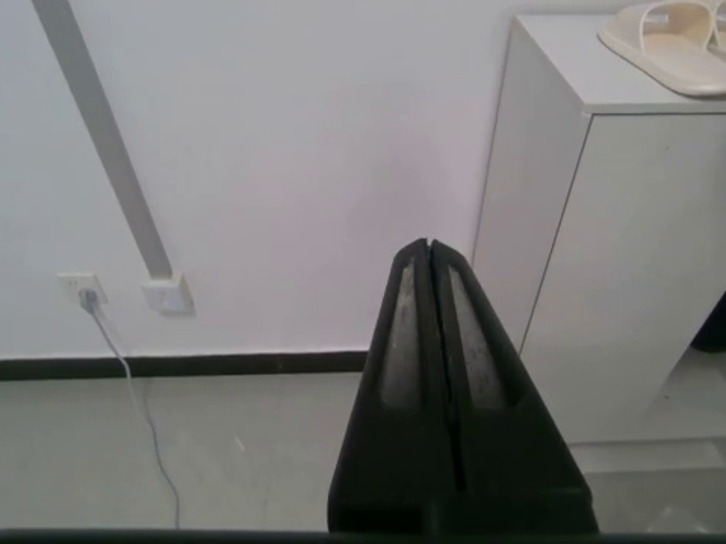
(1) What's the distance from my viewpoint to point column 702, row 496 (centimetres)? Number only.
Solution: 84.7
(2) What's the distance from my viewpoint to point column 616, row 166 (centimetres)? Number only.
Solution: 42.0
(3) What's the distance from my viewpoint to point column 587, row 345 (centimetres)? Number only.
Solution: 59.4
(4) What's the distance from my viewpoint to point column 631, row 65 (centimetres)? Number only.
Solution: 44.2
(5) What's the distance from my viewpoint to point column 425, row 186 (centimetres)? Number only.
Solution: 72.3
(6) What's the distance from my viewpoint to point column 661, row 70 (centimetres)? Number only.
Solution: 40.6
